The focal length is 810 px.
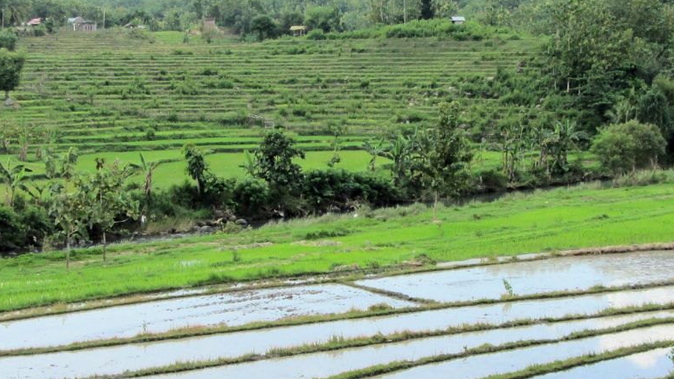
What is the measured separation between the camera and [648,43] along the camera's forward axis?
60.9 meters

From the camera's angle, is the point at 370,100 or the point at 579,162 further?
the point at 370,100

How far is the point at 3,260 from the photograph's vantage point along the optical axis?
24.9 m

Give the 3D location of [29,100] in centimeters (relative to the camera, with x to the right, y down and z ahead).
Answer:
(-1917, -549, 5095)

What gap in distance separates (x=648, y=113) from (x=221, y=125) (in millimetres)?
25108

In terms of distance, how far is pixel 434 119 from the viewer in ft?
163

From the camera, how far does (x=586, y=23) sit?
187 feet

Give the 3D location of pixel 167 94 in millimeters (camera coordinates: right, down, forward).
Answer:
(-11435, -6361, 55159)

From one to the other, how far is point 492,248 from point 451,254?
4.34 ft

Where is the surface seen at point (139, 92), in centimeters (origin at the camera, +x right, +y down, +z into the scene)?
(-1324, -648, 5475)

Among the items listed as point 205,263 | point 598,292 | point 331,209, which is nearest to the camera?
point 598,292

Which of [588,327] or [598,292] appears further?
[598,292]

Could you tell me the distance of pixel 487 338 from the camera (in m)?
13.9

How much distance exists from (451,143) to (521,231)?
513cm

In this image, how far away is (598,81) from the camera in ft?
174

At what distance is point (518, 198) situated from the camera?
36152mm

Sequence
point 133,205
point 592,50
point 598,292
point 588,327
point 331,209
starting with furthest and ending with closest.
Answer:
point 592,50, point 331,209, point 133,205, point 598,292, point 588,327

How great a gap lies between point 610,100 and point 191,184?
1183 inches

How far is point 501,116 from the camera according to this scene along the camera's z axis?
171ft

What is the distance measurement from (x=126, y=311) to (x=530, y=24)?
69546 millimetres

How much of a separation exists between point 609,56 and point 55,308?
1800 inches

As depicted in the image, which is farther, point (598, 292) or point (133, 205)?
point (133, 205)

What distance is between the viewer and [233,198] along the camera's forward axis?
3451 cm
